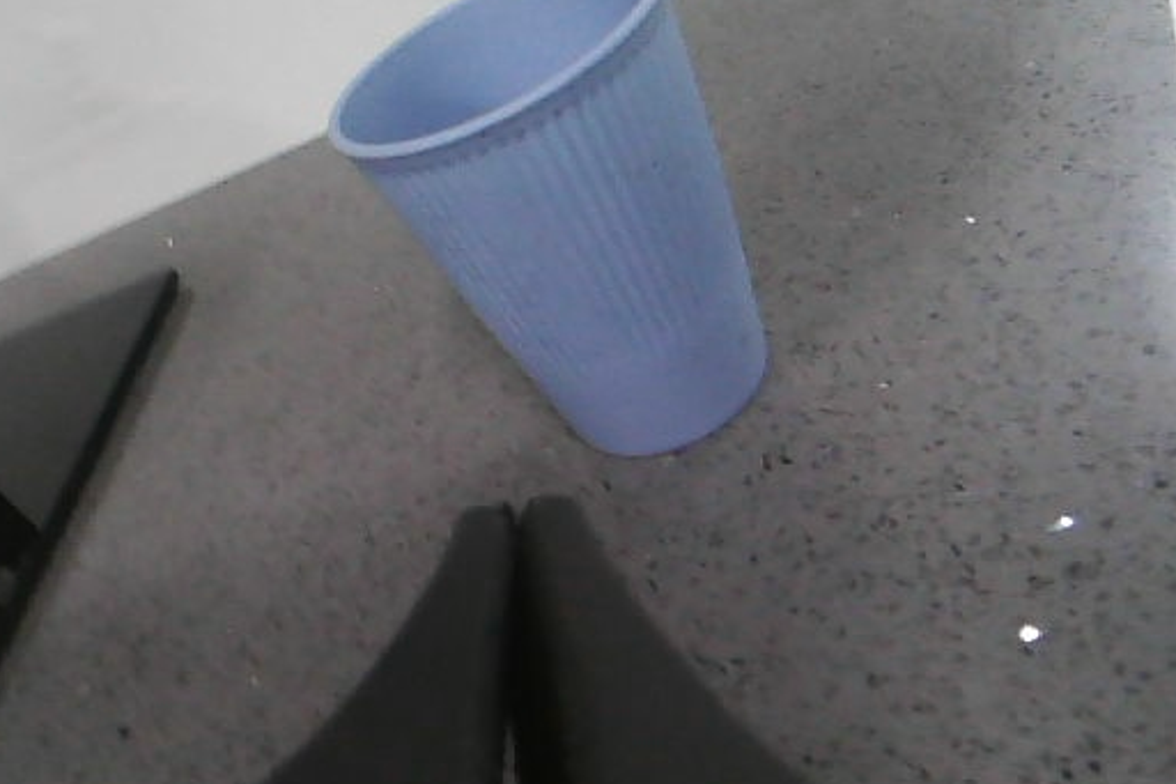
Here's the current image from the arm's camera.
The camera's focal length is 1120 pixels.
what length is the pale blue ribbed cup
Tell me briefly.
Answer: My estimate is 4.7 inches.
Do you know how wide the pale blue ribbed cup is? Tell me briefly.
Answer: 2.7 inches or so.
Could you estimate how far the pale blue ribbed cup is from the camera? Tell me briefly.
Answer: Somewhere near 8.5 inches.
